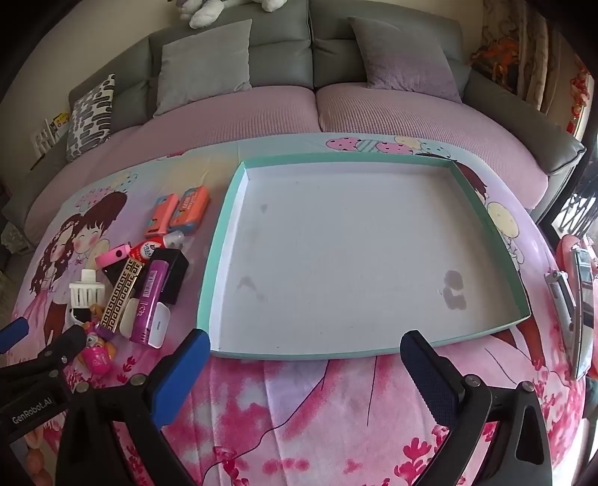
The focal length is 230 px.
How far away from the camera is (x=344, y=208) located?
24.7 centimetres

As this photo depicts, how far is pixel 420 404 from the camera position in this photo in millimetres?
135

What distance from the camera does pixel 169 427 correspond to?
13.0 centimetres

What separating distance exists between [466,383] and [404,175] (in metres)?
0.281

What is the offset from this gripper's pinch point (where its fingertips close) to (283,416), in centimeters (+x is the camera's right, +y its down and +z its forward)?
(-1.5, 7.4, 1.1)

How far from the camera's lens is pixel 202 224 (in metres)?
0.256

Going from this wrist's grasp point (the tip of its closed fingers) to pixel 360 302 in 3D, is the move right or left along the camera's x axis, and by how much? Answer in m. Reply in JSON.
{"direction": "right", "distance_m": 0.047}

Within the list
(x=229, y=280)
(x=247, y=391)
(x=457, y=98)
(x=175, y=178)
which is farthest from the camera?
(x=457, y=98)

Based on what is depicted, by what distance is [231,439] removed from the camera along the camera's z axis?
12.8 centimetres

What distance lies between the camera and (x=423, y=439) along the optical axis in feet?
0.386

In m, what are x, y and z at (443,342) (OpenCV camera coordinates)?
(0.113, 0.063, 0.153)

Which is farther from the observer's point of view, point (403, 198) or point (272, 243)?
point (403, 198)

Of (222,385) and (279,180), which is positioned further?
(279,180)

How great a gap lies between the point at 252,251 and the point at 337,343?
0.119 meters

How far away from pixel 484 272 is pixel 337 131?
40.7 cm

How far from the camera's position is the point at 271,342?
0.575ft

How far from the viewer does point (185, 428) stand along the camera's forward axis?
0.429ft

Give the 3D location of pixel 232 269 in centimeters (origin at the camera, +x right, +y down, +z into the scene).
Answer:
(-6.8, 0.5, 21.4)

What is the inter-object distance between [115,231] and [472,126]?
86.0 cm

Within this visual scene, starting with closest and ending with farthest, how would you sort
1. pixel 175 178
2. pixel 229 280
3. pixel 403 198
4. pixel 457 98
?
pixel 229 280
pixel 403 198
pixel 175 178
pixel 457 98

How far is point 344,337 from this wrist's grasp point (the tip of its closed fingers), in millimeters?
58

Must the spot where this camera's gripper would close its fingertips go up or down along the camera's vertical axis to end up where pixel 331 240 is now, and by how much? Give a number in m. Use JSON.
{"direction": "up", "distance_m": 0.060}

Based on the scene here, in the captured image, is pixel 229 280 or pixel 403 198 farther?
pixel 403 198

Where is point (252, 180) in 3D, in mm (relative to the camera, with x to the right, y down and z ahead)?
(-67, -110, 283)

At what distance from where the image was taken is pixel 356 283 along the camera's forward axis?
19.7cm

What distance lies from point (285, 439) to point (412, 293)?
0.159m

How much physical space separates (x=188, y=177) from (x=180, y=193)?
4.0 centimetres
